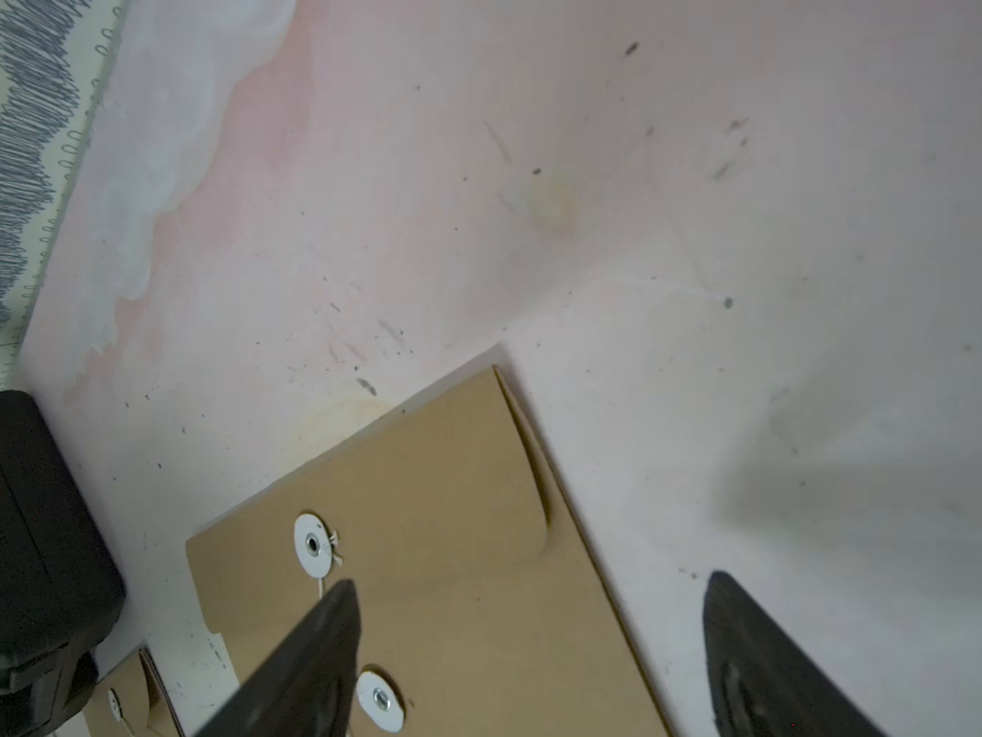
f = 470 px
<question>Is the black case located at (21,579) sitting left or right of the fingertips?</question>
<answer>left</answer>
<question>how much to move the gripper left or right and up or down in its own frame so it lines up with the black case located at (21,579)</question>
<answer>0.323 meters left, then 0.176 meters down</answer>
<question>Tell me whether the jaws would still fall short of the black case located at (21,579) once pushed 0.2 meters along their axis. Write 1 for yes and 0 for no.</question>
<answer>0</answer>
